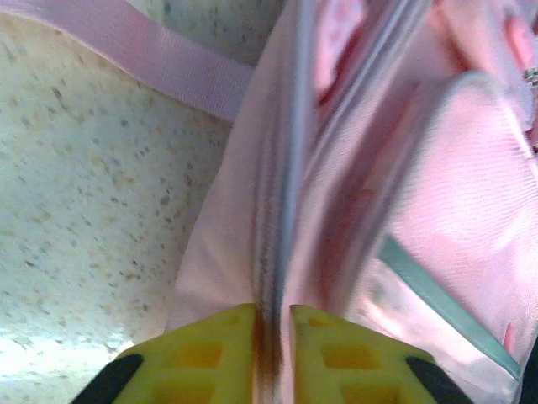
In image terms, the vertical direction the strap @ (176, 66) must move to reach the bag @ (372, 197) is down.
For horizontal centring in the image, the bag @ (372, 197) has to move to the left.
With respect to the bag @ (372, 197), the strap @ (176, 66) is positioned to the left in the frame.
